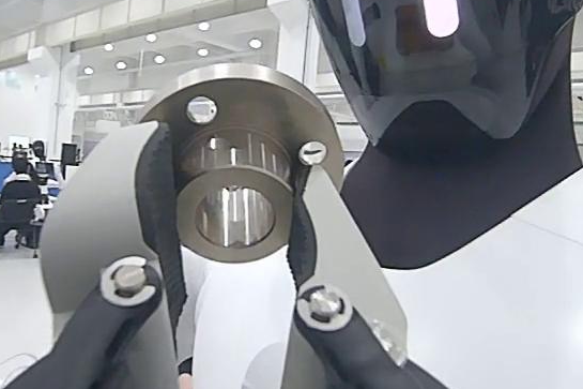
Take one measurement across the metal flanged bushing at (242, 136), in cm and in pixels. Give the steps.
True span ~ 5.1 cm
Endpoints: (219, 64), (279, 247)
Span in the image = sqrt((279 - 219)**2 + (247 - 64)**2) = 193 px
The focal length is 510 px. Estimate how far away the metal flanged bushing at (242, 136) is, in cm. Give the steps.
Distance from the camera = focal length * true span / span in the image = 510 * 5.1 / 193 = 13.5 cm
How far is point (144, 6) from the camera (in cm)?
794.0
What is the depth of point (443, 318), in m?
0.246
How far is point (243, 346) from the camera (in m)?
0.298
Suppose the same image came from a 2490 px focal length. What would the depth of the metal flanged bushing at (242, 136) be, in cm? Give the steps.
Distance from the camera = focal length * true span / span in the image = 2490 * 5.1 / 193 = 65.8 cm
